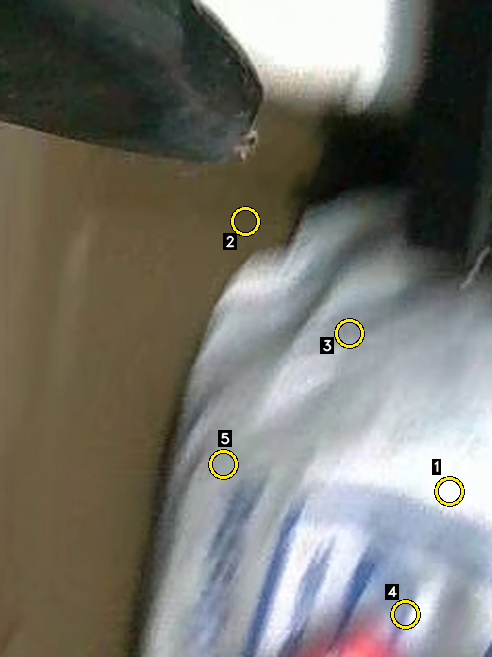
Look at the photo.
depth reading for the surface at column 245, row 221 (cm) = 33.7
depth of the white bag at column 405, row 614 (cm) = 29.6
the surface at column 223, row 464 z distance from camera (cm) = 32.0
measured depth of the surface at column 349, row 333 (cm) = 30.8
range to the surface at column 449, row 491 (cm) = 29.5
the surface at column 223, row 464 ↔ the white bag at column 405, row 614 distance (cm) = 8.6
